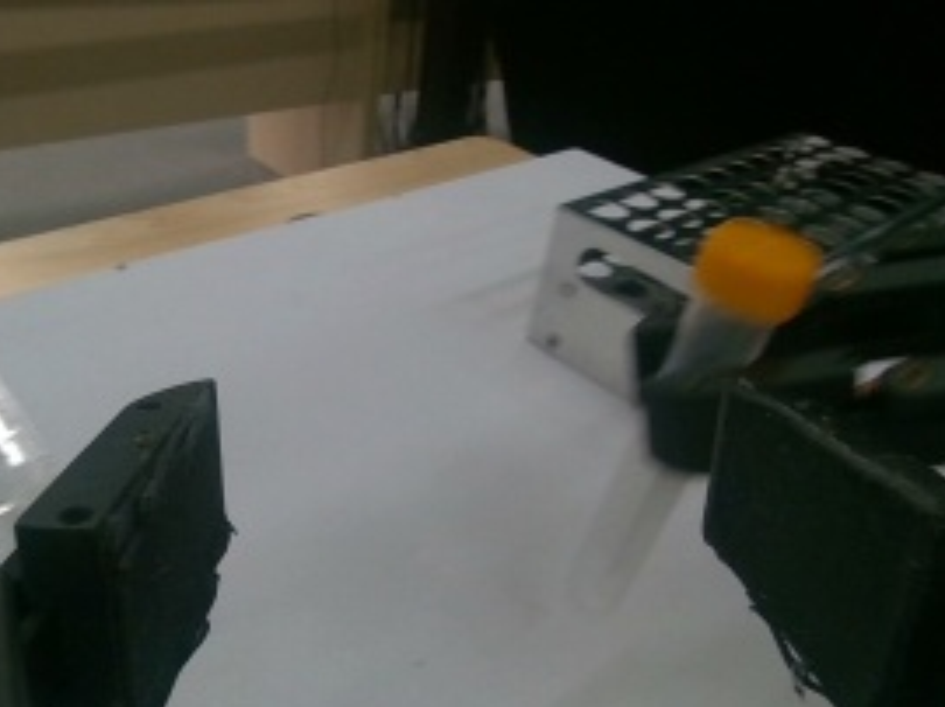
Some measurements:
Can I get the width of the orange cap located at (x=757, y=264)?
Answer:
Approximately 0.021 meters.
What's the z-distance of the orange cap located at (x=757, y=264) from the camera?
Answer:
Maybe 0.140 meters.
